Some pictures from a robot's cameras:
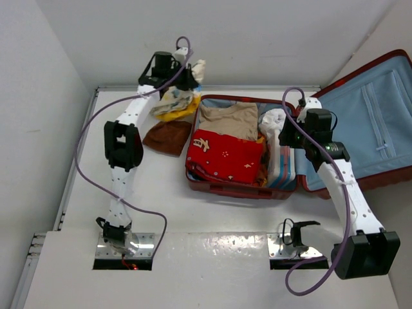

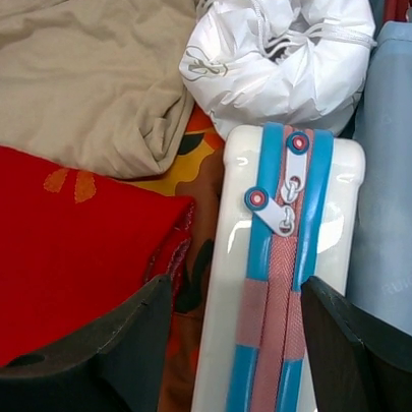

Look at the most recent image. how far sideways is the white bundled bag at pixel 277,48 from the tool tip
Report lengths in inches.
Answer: right 1.1
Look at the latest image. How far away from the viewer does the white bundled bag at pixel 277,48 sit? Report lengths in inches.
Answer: 10.6
